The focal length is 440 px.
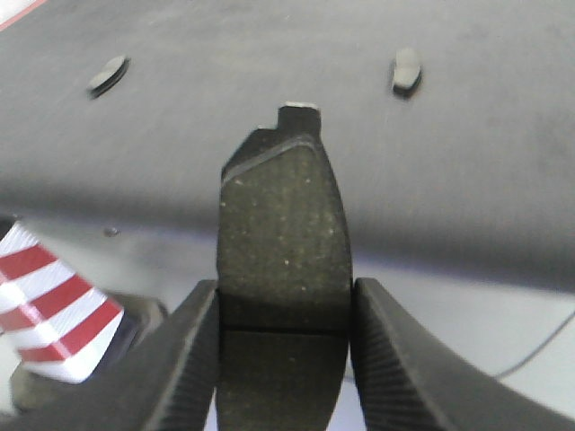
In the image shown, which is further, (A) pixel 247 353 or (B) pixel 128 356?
(A) pixel 247 353

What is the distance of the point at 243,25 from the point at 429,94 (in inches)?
15.52

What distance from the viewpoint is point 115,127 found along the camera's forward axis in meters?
0.63

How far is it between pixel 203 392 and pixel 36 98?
2.519 feet

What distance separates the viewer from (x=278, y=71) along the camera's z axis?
667 millimetres

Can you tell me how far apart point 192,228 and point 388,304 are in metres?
0.43

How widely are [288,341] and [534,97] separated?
1.760ft

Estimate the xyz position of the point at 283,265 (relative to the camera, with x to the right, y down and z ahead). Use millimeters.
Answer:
(-1, 16, 111)

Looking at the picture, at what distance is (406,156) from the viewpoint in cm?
49.2

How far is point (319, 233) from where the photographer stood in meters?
0.11

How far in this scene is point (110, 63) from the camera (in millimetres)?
744

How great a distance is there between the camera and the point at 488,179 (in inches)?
17.78

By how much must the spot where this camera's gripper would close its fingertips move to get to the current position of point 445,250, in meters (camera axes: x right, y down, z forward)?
(0.151, 0.017, 0.305)

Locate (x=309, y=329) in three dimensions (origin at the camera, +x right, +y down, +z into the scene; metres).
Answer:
(0.006, 0.032, 0.112)

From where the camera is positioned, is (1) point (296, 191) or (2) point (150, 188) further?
(2) point (150, 188)

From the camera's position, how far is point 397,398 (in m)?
0.08

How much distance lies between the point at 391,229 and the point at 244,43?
0.46 m

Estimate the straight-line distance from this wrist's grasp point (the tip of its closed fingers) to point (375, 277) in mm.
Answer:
134

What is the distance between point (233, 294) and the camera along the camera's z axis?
111 mm

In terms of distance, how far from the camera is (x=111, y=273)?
150.3 cm

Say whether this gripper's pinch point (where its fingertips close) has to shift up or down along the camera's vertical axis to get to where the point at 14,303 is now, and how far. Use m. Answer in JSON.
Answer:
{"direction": "down", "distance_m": 0.191}

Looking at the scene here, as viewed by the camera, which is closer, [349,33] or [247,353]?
[247,353]

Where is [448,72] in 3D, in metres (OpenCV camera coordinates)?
(0.216, -0.172, 0.595)

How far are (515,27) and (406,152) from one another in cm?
32.6

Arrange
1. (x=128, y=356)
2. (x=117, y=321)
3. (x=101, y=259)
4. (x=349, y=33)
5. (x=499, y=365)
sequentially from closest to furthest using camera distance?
(x=128, y=356), (x=349, y=33), (x=499, y=365), (x=117, y=321), (x=101, y=259)

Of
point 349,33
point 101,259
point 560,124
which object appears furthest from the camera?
point 101,259

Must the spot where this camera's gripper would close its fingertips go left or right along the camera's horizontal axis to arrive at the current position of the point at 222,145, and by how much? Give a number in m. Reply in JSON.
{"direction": "left", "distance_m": 0.081}
